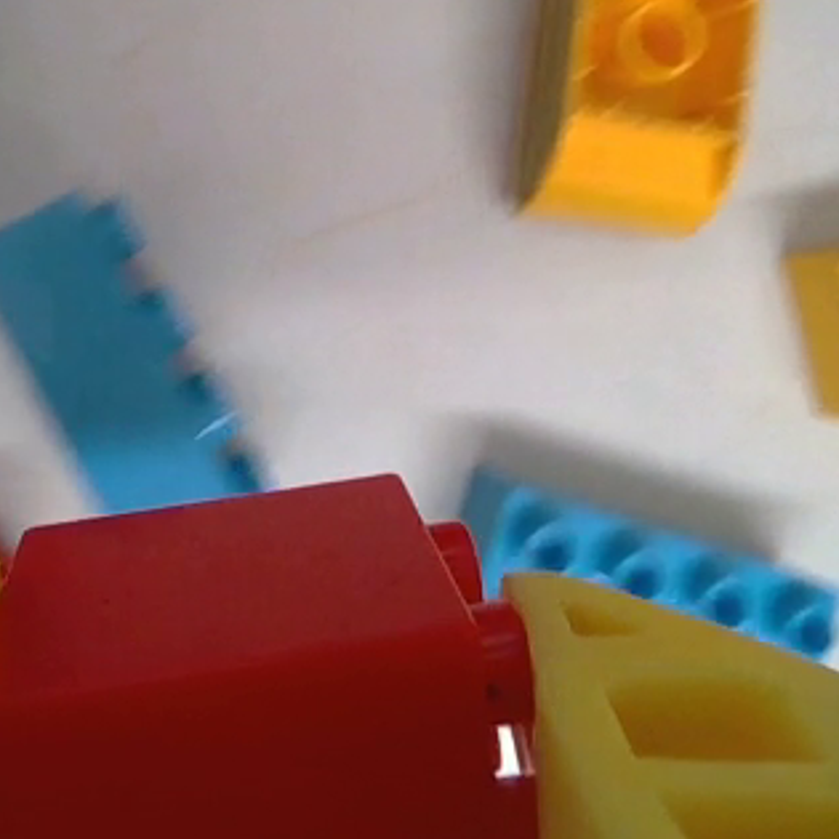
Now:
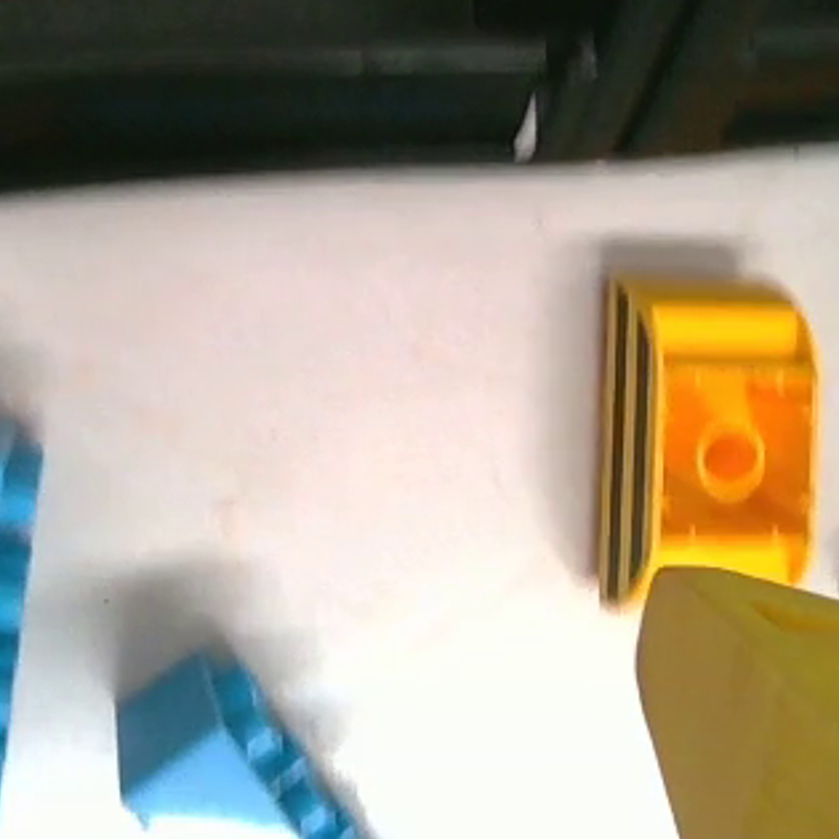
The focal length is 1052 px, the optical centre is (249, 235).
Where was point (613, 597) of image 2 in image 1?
[525, 198]
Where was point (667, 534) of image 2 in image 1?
[584, 104]
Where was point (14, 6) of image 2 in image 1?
out of view
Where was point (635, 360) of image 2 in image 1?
out of view
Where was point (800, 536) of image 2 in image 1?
[727, 134]
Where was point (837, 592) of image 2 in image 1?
[774, 259]
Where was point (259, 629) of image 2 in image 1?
[146, 189]
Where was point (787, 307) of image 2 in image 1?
out of view
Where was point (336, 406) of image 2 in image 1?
out of view
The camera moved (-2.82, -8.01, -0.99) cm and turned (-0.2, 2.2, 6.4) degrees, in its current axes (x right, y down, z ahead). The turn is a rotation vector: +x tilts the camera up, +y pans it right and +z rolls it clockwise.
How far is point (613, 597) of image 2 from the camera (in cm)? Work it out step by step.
In image 1: (525, 198)
Lens distortion: small
Corrected for the turn = (525, 198) rotated by (0.2, -2.2, -6.4) degrees = (476, 167)
Parallax in y = 167 - 597 = -430 px
Pixels from centre = 167 - 235 = -68 px
Depth = (focal length * move down - pixels from centre * move ahead) / parallax = (1052 * (-8.01) - (-68) * (-0.99)) / (-430) = (-8426.52 - 67.32) / (-430) = -8493.84 / (-430) = 19.8 cm
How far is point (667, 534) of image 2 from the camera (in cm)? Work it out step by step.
In image 1: (584, 104)
Lens distortion: small
Corrected for the turn = (584, 104) rotated by (0.2, -2.2, -6.4) degrees = (524, 68)
Parallax in y = 68 - 534 = -466 px
Pixels from centre = 68 - 235 = -167 px
Depth = (focal length * move down - pixels from centre * move ahead) / parallax = (1052 * (-8.01) - (-167) * (-0.99)) / (-466) = (-8426.52 - 165.33) / (-466) = -8591.85 / (-466) = 18.4 cm
